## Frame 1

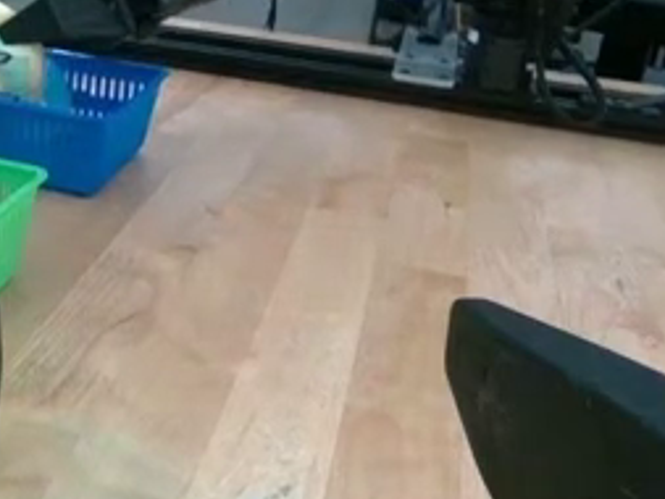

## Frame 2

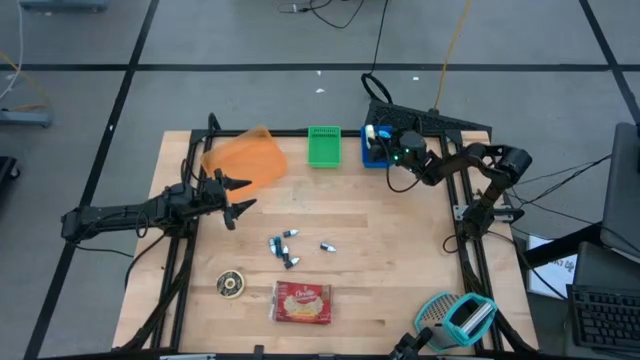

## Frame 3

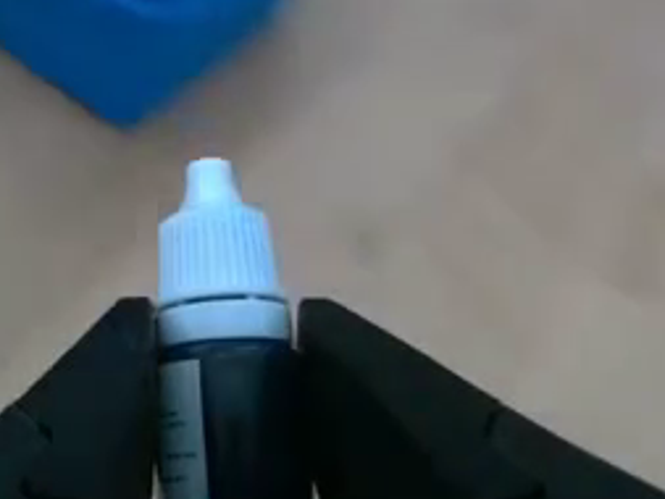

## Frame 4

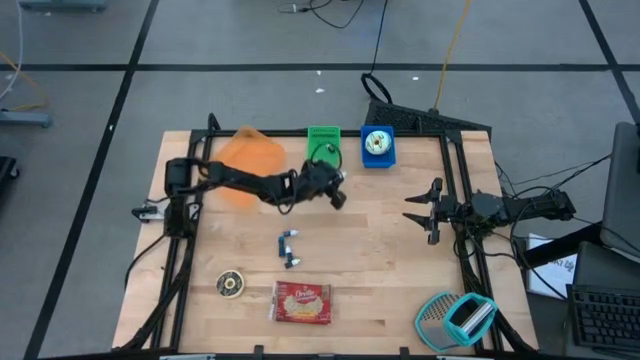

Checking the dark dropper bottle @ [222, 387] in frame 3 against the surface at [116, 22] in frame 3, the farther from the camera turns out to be the surface at [116, 22] in frame 3.
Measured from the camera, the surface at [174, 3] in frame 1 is 44 cm away.
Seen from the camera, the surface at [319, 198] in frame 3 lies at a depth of 25 cm.
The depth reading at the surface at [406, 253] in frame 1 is 50 cm.
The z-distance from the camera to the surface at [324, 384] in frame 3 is 9 cm.
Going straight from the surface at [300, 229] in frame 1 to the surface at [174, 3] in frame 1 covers 15 cm.
